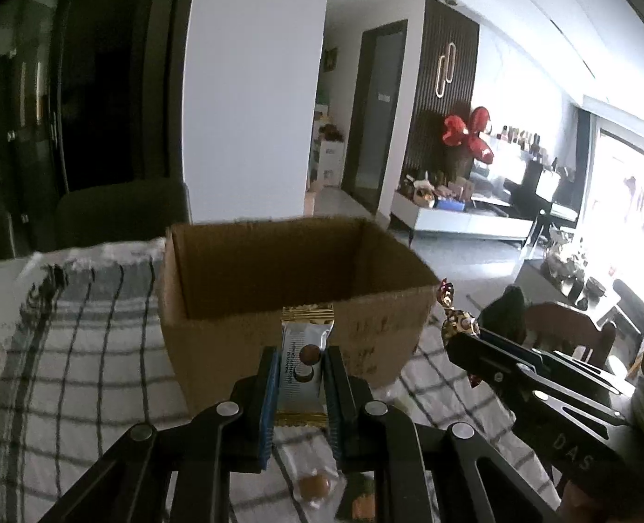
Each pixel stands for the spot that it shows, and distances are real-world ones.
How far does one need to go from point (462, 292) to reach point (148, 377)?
2.094m

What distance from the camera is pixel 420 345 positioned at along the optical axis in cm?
38.6

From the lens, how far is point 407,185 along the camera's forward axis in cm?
237.4

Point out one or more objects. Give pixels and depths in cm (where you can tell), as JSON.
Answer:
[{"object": "open cardboard box", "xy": [286, 273], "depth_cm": 34.4}, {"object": "white snack bar", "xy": [304, 366], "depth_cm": 11.1}, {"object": "small caramel-coloured sweet", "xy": [316, 485], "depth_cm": 19.5}, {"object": "checked tablecloth", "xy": [85, 352], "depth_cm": 27.0}, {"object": "candy", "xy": [456, 311]}]

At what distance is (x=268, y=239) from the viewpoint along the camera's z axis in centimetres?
31.4

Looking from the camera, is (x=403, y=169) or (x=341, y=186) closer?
(x=403, y=169)

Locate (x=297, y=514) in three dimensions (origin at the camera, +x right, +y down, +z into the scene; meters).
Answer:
(-0.017, 0.220, 0.176)

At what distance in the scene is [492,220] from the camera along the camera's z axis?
2.557 meters

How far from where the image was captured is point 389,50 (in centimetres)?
241.6

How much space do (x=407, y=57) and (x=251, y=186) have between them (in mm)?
2022

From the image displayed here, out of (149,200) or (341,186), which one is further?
(341,186)

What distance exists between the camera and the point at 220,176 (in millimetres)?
1246

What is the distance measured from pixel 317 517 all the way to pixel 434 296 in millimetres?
227

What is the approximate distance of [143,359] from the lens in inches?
11.43

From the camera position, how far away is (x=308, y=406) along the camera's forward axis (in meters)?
0.108

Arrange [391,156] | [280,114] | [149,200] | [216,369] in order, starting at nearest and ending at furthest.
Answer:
[216,369] < [149,200] < [280,114] < [391,156]

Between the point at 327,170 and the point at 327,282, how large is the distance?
3.392 m

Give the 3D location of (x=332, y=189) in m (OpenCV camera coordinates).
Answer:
(0.136, -0.919, 3.561)
